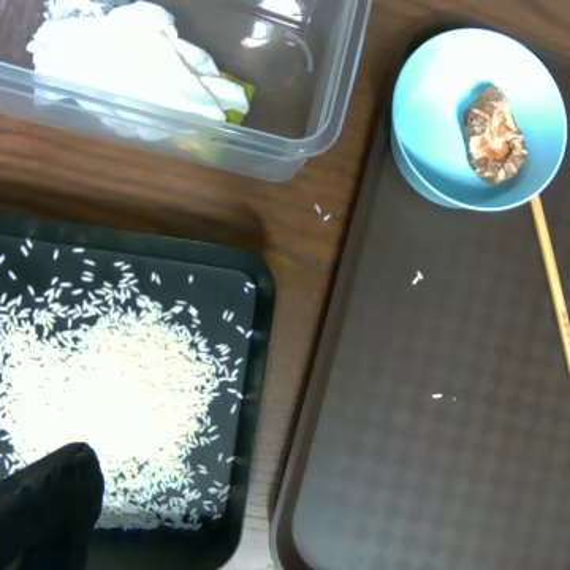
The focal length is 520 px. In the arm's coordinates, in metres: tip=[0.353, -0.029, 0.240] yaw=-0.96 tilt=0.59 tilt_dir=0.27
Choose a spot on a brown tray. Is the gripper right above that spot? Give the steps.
Brown tray: pixel (469, 461)
Going straight down, the gripper lands at: (260, 372)
Offset right in the image ~ 0.145 m
Offset up in the image ~ -0.063 m
Image right, in the arm's axes = (cos(yaw), sin(yaw)) = (cos(-0.96), sin(-0.96)) = (0.574, -0.819)
Image up, in the arm's axes = (-sin(yaw), cos(yaw)) = (0.819, 0.574)
Move = offset right * image right + offset up * image up = 0.145 * (0.574, -0.819) + (-0.063) * (0.819, 0.574) = (0.032, -0.155) m
New position = tip + move = (0.353, -0.029) + (0.032, -0.155) = (0.385, -0.184) m
Length of the move = sqrt(0.032**2 + (-0.155)**2) = 0.158 m
Lined up (within 0.02 m)? 0.158 >= 0.02, so no
